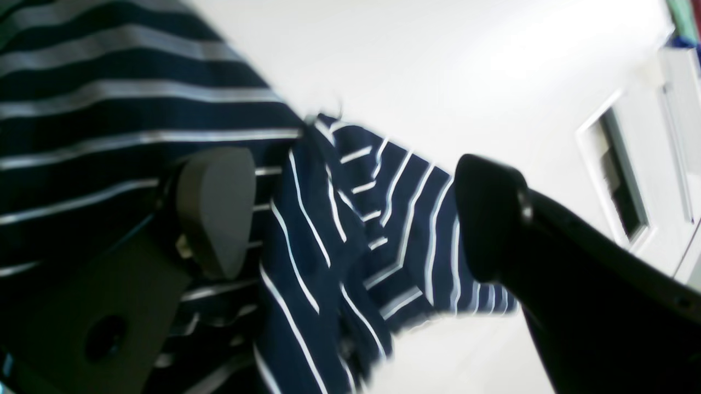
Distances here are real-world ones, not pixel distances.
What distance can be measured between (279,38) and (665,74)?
1.890 ft

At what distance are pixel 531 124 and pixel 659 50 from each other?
30.3cm

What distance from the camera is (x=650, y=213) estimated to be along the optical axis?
45.8cm

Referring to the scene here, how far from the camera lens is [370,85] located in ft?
0.80

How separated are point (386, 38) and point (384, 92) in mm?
43

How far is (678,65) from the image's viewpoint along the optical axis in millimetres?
449

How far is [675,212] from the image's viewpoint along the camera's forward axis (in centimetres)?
49.8

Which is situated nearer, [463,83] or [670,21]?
[463,83]

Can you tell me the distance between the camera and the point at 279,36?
212mm

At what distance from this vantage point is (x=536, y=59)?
32.9cm

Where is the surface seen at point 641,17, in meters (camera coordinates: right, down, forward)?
(0.400, -0.249, 0.406)

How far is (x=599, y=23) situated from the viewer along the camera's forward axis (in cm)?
37.0

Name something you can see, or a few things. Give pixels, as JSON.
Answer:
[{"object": "t-shirt", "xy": [110, 110]}]

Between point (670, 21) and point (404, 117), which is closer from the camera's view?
point (404, 117)

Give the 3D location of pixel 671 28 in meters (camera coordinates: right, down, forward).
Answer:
(0.481, -0.255, 0.439)

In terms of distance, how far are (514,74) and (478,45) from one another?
2.21 inches

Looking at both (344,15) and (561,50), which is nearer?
(344,15)

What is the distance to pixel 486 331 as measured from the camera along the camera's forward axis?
341 millimetres
